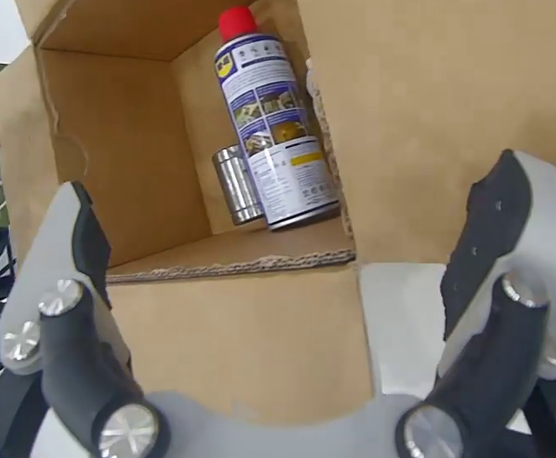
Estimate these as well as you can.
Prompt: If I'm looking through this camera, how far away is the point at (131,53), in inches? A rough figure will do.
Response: 17 inches

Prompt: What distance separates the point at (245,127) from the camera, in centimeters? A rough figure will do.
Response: 32 centimeters

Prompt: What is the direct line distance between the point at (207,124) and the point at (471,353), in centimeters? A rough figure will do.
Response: 42 centimeters

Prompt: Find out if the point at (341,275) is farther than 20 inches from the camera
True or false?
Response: false

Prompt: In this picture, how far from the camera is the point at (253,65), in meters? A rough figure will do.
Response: 0.31 meters

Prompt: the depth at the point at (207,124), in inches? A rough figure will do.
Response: 18 inches

